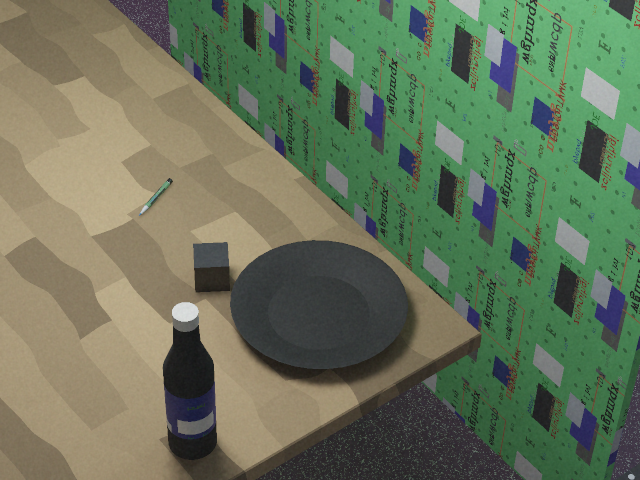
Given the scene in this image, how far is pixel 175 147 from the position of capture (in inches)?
89.01

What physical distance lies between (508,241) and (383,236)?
0.383 meters

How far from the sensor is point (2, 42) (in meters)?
2.439

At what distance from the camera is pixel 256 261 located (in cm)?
205.8

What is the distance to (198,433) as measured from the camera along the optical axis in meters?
1.808

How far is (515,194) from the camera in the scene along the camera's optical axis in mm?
2409

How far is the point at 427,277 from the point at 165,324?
33.25 inches

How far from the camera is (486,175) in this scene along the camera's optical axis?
2453 mm

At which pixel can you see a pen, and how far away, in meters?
[156,195], 2.171 meters

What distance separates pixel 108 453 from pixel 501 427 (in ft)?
3.561

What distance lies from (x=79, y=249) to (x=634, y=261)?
81.1 centimetres

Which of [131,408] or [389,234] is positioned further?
[389,234]

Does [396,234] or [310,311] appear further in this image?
[396,234]

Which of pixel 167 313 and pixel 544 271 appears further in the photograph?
pixel 544 271

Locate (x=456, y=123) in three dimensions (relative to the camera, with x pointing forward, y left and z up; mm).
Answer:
(2460, -223, 190)

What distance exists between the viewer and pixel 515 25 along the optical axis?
2.228m

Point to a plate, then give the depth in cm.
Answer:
(319, 304), 202.8 cm

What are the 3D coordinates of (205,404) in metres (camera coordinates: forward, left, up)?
(1.779, 0.135, -0.194)

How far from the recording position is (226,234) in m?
2.128
